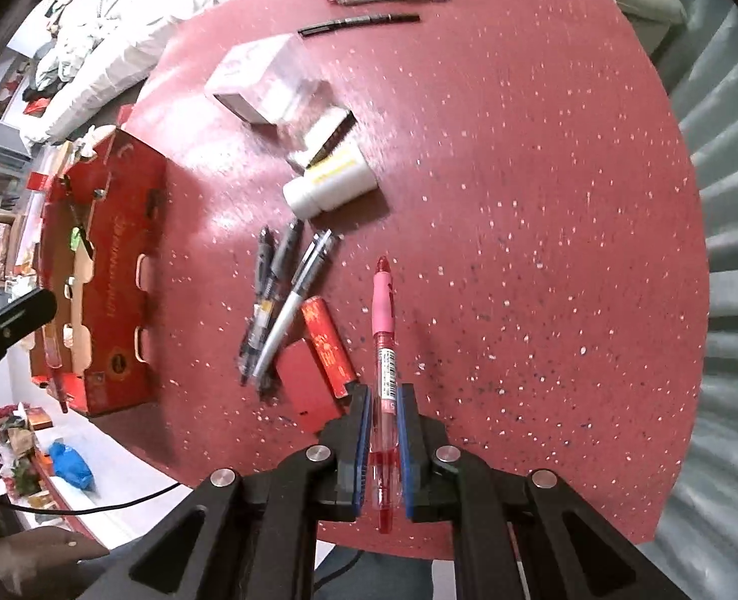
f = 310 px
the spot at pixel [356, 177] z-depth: 22.7 cm
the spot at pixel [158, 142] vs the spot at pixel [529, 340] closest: the spot at pixel [529, 340]
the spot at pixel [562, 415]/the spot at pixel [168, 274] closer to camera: the spot at pixel [562, 415]
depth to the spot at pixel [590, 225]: 22.5 cm
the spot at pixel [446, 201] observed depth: 24.9 cm
